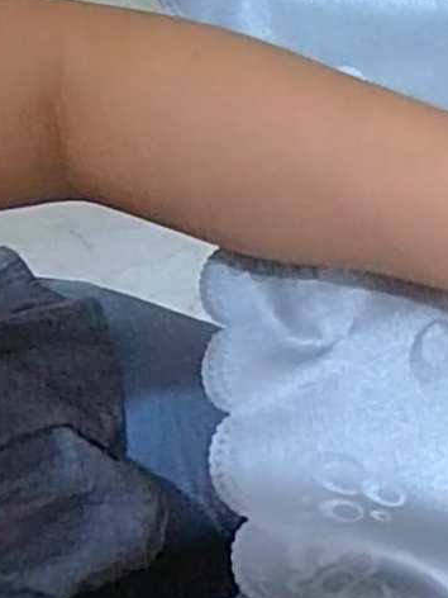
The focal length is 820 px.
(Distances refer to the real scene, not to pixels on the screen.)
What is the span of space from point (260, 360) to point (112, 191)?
0.081 metres

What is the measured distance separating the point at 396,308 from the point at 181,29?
12.7 centimetres

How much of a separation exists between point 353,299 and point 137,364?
0.237 m

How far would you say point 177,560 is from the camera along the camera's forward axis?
50.6 cm

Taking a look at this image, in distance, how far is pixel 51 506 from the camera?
0.440 m

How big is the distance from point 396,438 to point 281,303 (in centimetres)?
6.3

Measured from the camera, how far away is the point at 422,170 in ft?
0.791

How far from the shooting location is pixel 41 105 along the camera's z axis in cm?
27.3

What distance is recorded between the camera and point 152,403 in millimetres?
515

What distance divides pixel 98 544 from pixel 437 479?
221mm

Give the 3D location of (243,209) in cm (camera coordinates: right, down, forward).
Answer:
(0.7, -3.0, 27.4)

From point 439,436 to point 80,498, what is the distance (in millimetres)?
224

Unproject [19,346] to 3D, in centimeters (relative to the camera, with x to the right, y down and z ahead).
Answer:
(-11.2, 2.4, 47.5)

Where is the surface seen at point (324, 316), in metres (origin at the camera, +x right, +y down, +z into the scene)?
(0.037, 0.006, 0.299)

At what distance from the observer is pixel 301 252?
282 mm

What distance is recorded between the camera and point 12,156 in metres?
0.285

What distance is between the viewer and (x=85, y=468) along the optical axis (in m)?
0.450

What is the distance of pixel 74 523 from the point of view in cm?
44.3
